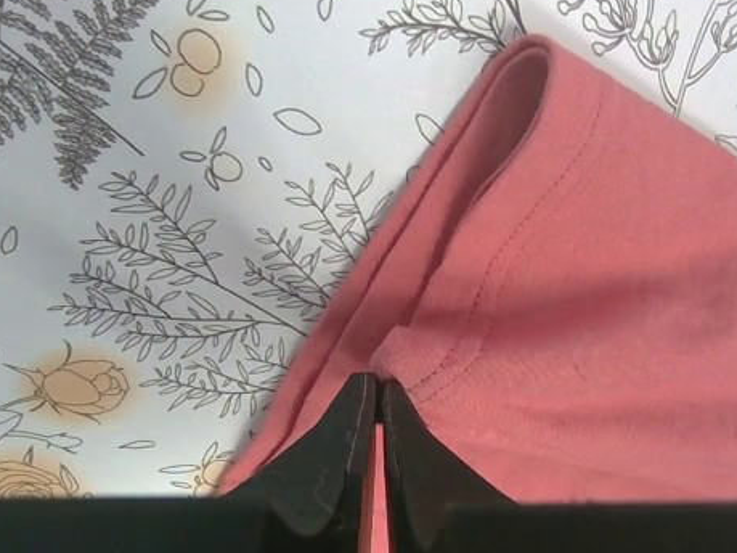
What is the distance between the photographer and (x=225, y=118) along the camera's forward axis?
138mm

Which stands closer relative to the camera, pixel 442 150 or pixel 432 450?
pixel 432 450

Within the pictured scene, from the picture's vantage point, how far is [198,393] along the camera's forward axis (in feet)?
0.53

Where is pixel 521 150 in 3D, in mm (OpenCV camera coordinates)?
(36, -29, 148)

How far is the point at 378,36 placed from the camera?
0.456 feet

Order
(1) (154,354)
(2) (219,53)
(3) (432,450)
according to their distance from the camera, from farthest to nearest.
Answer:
1. (1) (154,354)
2. (2) (219,53)
3. (3) (432,450)

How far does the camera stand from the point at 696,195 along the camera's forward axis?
0.17 m

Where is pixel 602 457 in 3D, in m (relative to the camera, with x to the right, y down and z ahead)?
(0.076, 0.059, 0.200)

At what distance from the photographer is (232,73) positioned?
0.442 ft

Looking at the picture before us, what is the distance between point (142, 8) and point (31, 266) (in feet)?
0.20

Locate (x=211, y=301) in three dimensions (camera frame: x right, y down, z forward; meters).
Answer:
(-0.038, 0.006, 0.153)

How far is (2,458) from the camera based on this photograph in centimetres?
15.5

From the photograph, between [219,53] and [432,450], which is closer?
[432,450]

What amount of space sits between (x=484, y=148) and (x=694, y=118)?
6.2 cm

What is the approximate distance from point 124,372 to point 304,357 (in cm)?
4.4

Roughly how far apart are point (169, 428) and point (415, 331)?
2.72 inches

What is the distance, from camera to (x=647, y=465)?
209 mm

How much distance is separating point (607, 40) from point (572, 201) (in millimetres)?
39

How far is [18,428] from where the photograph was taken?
0.502 ft

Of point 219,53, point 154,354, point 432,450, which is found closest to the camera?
point 432,450

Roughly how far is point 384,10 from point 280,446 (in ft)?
0.36

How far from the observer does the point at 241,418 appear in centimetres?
16.8

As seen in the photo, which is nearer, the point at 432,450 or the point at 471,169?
the point at 432,450
